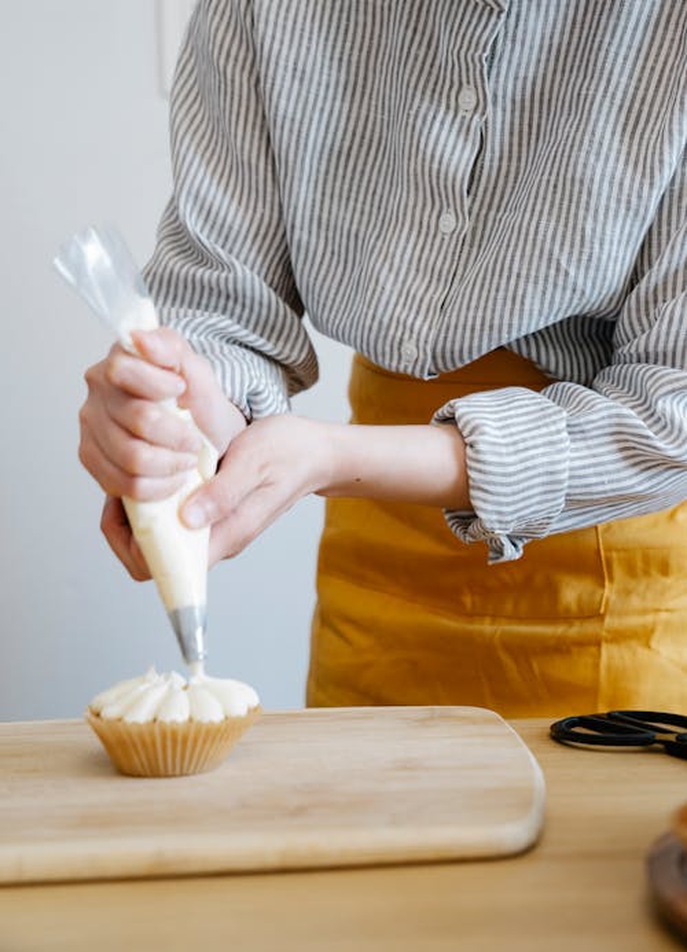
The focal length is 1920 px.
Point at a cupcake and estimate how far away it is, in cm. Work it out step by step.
Location: (172, 721)
Endpoints: (94, 730), (258, 712)
Apparent size = √((258 − 94)² + (730 − 712)²) = 165 px
True size ≈ 7.2 cm
Depth = focal length × true size / apparent size = 1920 × 7.2 / 165 = 83.8 cm
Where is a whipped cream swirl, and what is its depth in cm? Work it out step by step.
Location: (175, 699)
Endpoints: (91, 701), (257, 697)
Apparent size = √((257 − 91)² + (701 − 697)²) = 166 px
True size ≈ 7.4 cm
Depth = focal length × true size / apparent size = 1920 × 7.4 / 166 = 85.6 cm
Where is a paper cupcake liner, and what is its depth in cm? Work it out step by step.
Location: (169, 743)
Endpoints: (103, 746), (238, 739)
Apparent size = √((238 − 103)² + (746 − 739)²) = 135 px
True size ≈ 5.8 cm
Depth = focal length × true size / apparent size = 1920 × 5.8 / 135 = 82.5 cm
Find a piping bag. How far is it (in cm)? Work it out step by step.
Location: (149, 519)
Endpoints: (91, 227), (202, 668)
Apparent size = √((202 − 91)² + (668 − 227)²) = 455 px
True size ≈ 20.2 cm
Depth = focal length × true size / apparent size = 1920 × 20.2 / 455 = 85.2 cm
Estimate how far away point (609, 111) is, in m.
0.991
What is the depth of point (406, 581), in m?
1.076
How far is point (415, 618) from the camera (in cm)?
106.3
